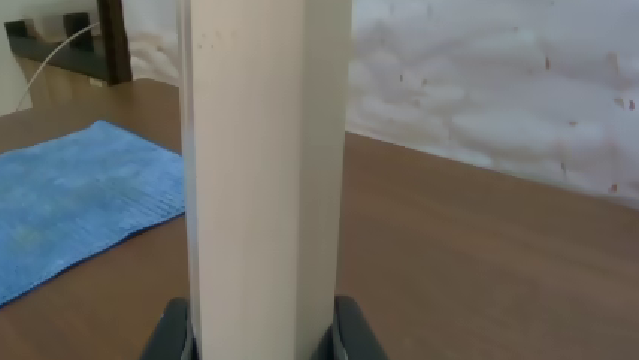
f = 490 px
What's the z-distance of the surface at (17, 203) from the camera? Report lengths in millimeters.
~468 millimeters
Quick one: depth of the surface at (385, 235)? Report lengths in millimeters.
~420 millimeters
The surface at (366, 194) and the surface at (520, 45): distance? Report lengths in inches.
~7.7 inches
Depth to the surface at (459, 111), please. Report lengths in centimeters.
~52.8 centimeters
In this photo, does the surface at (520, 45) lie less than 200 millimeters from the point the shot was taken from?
No
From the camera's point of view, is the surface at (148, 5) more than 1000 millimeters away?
No
